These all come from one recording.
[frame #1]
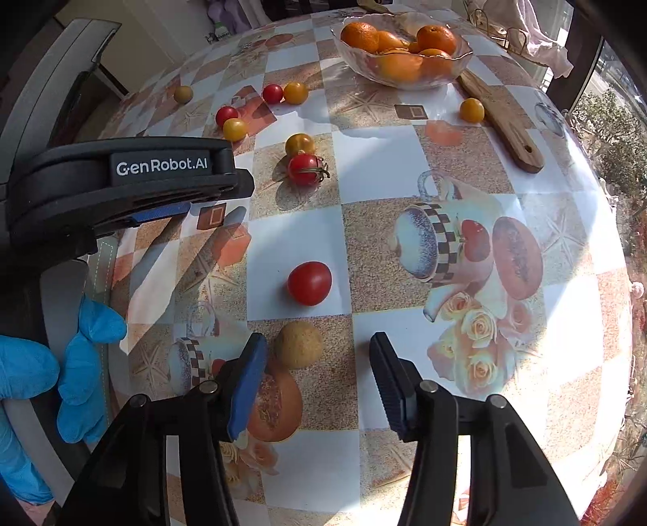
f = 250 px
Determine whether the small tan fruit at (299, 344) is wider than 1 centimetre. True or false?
True.
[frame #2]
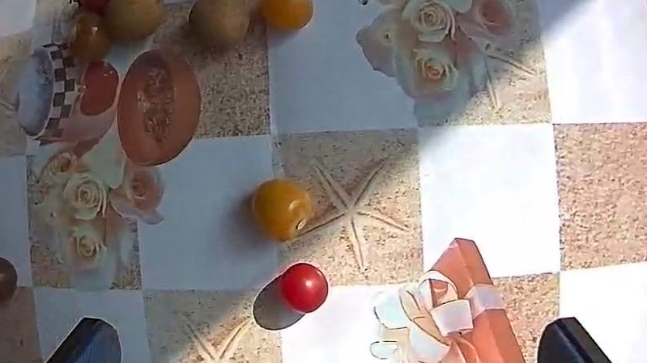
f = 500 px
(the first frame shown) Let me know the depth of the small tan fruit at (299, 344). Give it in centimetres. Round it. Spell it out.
Twelve centimetres.
